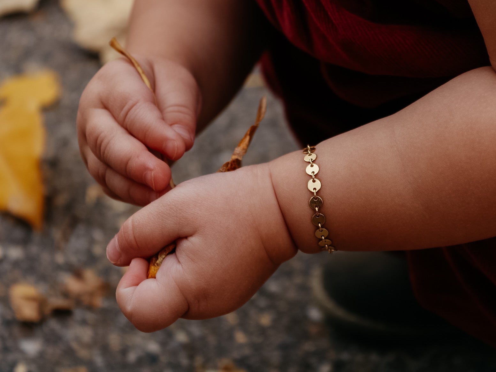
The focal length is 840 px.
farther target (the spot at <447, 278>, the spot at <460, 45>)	the spot at <447, 278>
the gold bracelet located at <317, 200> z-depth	12.0 inches
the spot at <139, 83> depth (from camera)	13.5 inches
